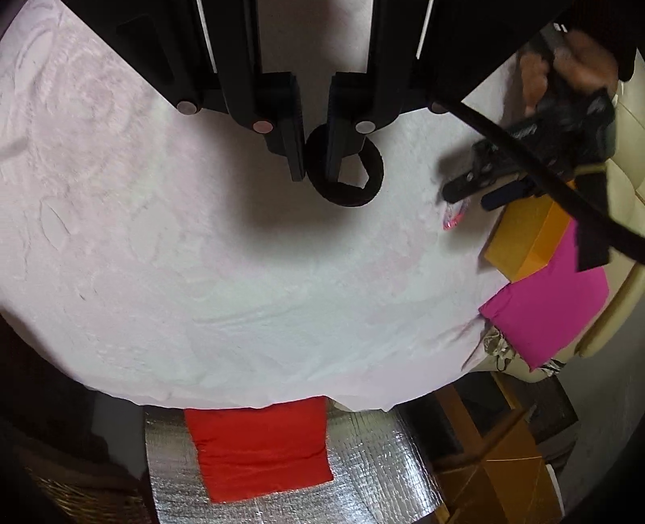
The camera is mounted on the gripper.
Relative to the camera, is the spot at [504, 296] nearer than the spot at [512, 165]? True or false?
false

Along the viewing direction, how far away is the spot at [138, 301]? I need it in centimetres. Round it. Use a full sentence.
Along the camera's viewing axis, the spot at [138, 301] is 18 cm out.

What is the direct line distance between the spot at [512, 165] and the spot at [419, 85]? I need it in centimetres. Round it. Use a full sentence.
The 3D distance between the spot at [512, 165] and the spot at [419, 85] comes to 12 cm.

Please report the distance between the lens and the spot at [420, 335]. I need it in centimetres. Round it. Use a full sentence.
The range from the camera to the spot at [420, 335] is 44 cm.

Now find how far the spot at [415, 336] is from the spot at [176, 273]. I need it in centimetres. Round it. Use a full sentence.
The 3D distance between the spot at [176, 273] and the spot at [415, 336] comes to 43 cm.

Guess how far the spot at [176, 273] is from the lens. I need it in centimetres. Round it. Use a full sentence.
The z-distance from the camera to the spot at [176, 273] is 18 cm.

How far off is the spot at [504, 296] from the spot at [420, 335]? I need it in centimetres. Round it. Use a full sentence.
The direct distance between the spot at [420, 335] and the spot at [504, 296] works out to 26 cm.

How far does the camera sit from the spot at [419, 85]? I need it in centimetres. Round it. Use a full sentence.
The distance from the camera to the spot at [419, 85] is 6 cm.

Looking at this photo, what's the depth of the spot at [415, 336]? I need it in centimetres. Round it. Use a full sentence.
In this image, the depth of the spot at [415, 336] is roughly 43 cm.

